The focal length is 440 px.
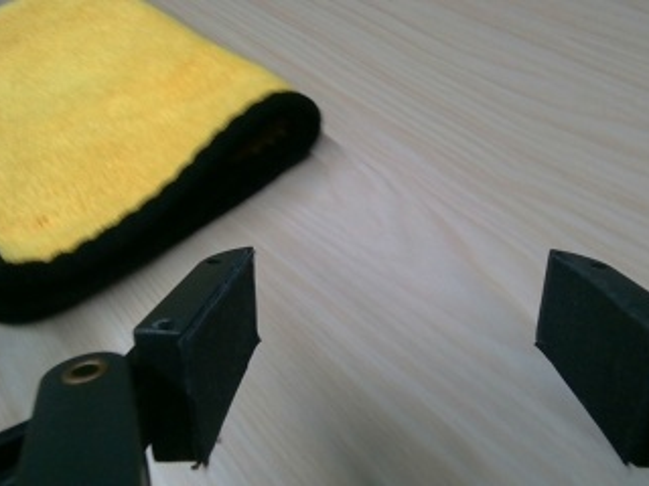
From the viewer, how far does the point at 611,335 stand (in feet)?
0.243

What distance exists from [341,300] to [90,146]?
130 millimetres

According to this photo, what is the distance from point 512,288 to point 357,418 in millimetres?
71

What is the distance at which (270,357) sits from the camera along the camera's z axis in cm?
14.6

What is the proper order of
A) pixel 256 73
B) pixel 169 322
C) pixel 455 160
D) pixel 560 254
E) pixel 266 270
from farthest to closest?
pixel 256 73
pixel 455 160
pixel 266 270
pixel 560 254
pixel 169 322

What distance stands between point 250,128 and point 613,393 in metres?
0.155

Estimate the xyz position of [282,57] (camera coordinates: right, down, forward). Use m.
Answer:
(-0.023, -0.106, 0.254)

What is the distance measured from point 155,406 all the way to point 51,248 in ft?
0.385

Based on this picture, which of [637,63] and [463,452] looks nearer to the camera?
[463,452]

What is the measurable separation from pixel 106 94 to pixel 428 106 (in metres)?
0.159

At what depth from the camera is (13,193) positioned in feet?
0.600

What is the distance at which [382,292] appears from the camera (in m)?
0.157

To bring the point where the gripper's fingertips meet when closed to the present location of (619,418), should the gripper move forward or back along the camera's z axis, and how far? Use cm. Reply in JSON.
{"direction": "back", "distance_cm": 3.9}

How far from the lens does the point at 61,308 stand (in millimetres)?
163

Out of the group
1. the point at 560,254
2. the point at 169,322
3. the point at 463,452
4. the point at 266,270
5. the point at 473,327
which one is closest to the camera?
the point at 169,322

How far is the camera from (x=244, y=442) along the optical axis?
0.131 meters

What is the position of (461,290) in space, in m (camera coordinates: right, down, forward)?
(0.049, 0.017, 0.155)

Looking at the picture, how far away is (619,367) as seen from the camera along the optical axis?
72 mm

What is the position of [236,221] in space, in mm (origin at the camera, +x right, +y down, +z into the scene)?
(-35, -9, 182)

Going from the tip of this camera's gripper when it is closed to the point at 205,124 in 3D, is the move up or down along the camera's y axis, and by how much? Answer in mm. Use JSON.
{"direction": "up", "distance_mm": 61}

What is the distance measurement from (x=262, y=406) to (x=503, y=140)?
15.6 centimetres

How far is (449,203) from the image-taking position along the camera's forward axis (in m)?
0.180

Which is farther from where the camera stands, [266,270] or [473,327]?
[266,270]

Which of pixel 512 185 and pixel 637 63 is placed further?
pixel 637 63

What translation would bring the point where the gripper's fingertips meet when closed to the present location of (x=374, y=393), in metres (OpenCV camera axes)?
(-0.001, 0.038, 0.024)

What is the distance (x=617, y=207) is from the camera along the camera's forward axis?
0.172 m

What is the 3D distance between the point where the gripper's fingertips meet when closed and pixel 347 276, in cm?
5.1
